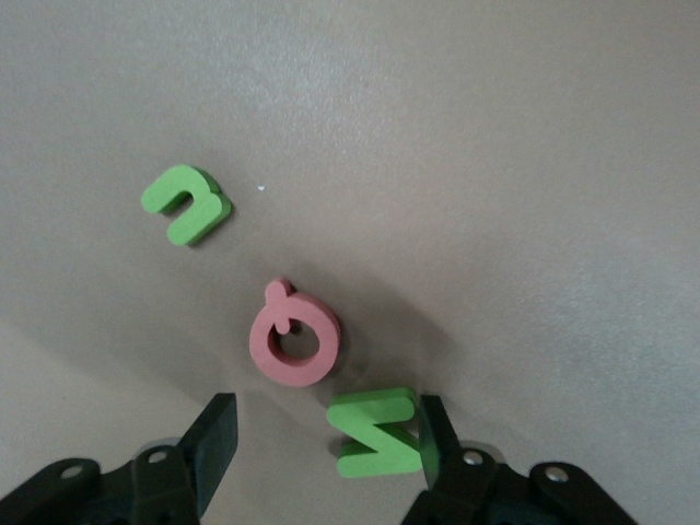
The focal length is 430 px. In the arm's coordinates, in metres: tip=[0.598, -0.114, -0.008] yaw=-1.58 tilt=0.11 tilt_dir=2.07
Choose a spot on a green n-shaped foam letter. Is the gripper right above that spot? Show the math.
Green n-shaped foam letter: pixel (385, 448)
Spot straight below the gripper: (326, 427)
Gap right in the image ≈ 0.023 m
Gap up in the image ≈ -0.002 m
Image right, in the arm's axes = (cos(yaw), sin(yaw)) = (cos(-1.58), sin(-1.58)) = (-0.009, -1.000)
Image up, in the arm's axes = (-sin(yaw), cos(yaw)) = (1.000, -0.009)
Move = gap right × image right + gap up × image up = 0.023 × (-0.009, -1.000) + (-0.002) × (1.000, -0.009) = (-0.002, -0.023) m
Target = tip + move = (0.598, -0.114) + (-0.002, -0.023) = (0.596, -0.137) m
Distance to move = √((-0.002)² + (-0.023)²) = 0.023 m
Lined up (within 0.02 m)? 0.023 ≥ 0.02, so no
